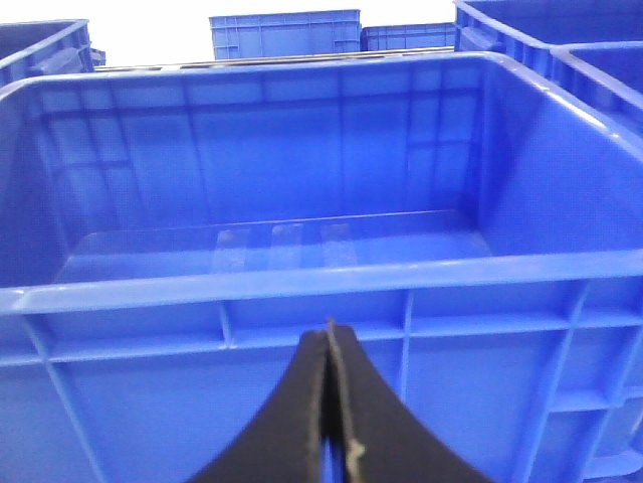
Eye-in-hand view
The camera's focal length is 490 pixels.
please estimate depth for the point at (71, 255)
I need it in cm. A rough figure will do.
45 centimeters

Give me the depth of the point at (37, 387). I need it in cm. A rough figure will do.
19 centimeters

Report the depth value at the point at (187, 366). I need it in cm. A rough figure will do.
19 centimeters

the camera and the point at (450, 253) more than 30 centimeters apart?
Yes

